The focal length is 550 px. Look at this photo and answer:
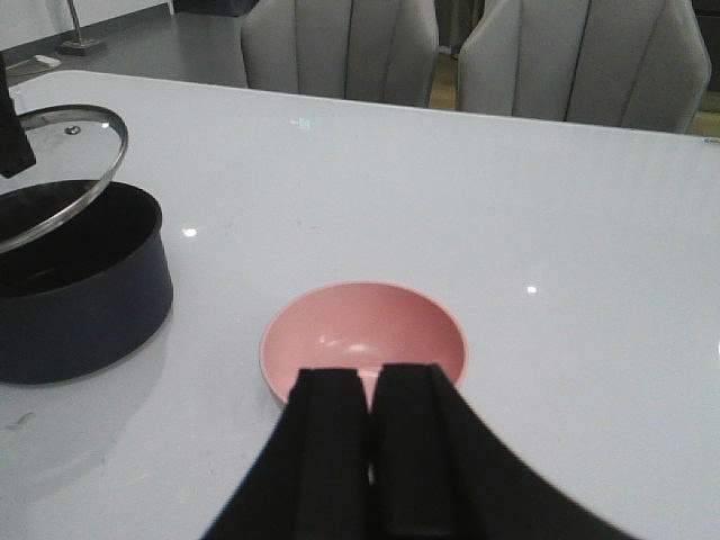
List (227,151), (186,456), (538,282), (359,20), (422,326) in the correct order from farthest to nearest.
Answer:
(359,20) → (227,151) → (538,282) → (422,326) → (186,456)

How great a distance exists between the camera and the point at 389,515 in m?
0.071

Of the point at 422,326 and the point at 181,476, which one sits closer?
the point at 181,476

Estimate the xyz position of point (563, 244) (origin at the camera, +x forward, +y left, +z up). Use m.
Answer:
(0.560, -0.207, 0.012)

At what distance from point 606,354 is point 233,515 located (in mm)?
420

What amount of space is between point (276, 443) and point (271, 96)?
91.5cm

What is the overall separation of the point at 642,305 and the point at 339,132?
480mm

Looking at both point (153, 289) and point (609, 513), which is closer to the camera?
point (609, 513)

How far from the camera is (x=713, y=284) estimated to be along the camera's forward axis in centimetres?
50.5

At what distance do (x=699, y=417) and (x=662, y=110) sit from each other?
875mm

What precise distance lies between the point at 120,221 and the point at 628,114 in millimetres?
1033

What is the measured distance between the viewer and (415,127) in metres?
0.822

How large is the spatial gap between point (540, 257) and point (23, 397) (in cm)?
45.1

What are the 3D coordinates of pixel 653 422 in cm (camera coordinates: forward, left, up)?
(37.8, -20.0, -11.2)

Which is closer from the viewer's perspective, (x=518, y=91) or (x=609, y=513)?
(x=609, y=513)

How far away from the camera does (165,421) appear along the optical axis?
37.8cm

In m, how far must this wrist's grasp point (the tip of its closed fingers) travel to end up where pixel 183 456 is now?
0.281

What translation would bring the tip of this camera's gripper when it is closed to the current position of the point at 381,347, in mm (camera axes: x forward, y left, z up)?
(288, -15, -34)

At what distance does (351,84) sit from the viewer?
1394mm

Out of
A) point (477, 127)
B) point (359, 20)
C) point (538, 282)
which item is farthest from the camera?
point (359, 20)

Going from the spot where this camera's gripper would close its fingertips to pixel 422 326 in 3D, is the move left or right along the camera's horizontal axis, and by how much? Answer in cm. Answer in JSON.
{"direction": "right", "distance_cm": 4.3}

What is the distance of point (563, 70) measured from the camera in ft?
3.919

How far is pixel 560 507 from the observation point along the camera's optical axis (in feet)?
0.229

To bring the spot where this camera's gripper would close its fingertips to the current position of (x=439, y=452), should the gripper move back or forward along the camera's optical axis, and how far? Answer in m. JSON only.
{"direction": "back", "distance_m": 0.033}

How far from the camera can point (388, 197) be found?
25.35 inches

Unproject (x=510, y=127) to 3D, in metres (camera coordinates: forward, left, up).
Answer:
(0.816, -0.225, 0.189)

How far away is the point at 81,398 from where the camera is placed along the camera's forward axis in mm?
396
